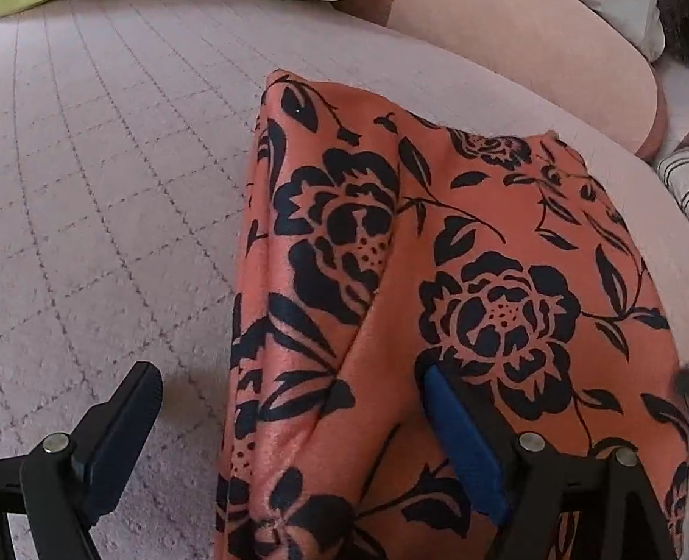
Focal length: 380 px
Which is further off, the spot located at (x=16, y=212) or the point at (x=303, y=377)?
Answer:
The spot located at (x=16, y=212)
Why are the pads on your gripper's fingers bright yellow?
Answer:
They aren't yellow; they're blue.
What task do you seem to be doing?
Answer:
You seem to be handling a piece of flowered fabric, perhaps to fold it or pick it up.
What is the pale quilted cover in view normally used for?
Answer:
It is normally used to cover a bed or similar furniture, adding comfort and protection.
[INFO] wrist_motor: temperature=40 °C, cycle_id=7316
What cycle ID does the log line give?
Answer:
The log line gives the cycle ID as 7316.
